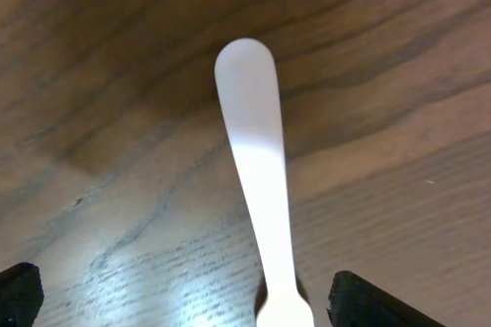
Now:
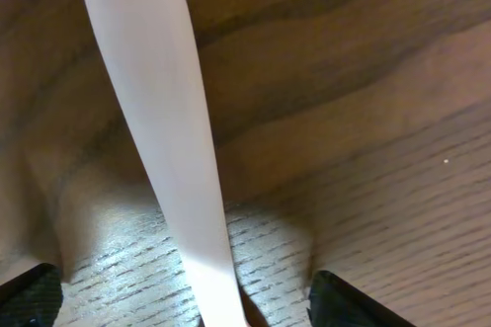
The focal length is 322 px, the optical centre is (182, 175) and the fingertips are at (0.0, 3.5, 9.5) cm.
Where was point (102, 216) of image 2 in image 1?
[198, 211]
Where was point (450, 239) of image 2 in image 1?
[434, 236]
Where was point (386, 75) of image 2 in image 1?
[392, 125]
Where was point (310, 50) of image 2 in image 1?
[346, 107]
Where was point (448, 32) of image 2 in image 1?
[429, 101]
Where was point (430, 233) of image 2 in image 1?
[421, 231]
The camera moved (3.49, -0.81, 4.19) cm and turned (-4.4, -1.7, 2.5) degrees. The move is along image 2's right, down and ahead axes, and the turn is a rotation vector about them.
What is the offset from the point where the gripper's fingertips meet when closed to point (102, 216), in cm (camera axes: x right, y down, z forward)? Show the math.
In image 1: (198, 211)
Lens distortion: small
Corrected for the turn = (198, 211) rotated by (4.4, 1.7, -2.5) degrees = (208, 185)
Shift in x = 208 - 102 = 106 px
Pixels from centre = 208 - 182 = 26 px
Depth = (focal length * move right - pixels from centre * move ahead) / shift = (322 * 3.49 - 26 * 4.19) / 106 = (1123.78 - 108.94) / 106 = 1014.84 / 106 = 9.6 cm
Right of the camera = (x - centre x) * depth / focal length = (102 - 182) * 9.6 / 322 = -2.4 cm
Down from the camera = (y - centre y) * depth / focal length = (216 - 175) * 9.6 / 322 = 1.2 cm
Offset = (right, down, depth) - fingertips = (-2.4, 1.2, 9.6) - (0.0, 3.5, 9.5) = (-2.4, -2.3, 0.1) cm
Between the fingers? no
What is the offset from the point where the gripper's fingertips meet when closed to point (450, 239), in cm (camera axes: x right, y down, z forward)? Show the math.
In image 1: (434, 236)
Lens distortion: small
Corrected for the turn = (434, 236) rotated by (4.4, 1.7, -2.5) degrees = (449, 201)
Shift in y = 201 - 239 = -38 px
Pixels from centre = 201 - 175 = 26 px
Depth = (focal length * move down - pixels from centre * move ahead) / shift = (322 * (-0.81) - 26 * 4.19) / (-38) = (-260.82 - 108.94) / (-38) = -369.76 / (-38) = 9.7 cm
Right of the camera = (x - centre x) * depth / focal length = (450 - 182) * 9.7 / 322 = 8.1 cm
Down from the camera = (y - centre y) * depth / focal length = (239 - 175) * 9.7 / 322 = 1.9 cm
Offset = (right, down, depth) - fingertips = (8.1, 1.9, 9.7) - (0.0, 3.5, 9.5) = (8.1, -1.6, 0.2) cm
Between the fingers? no
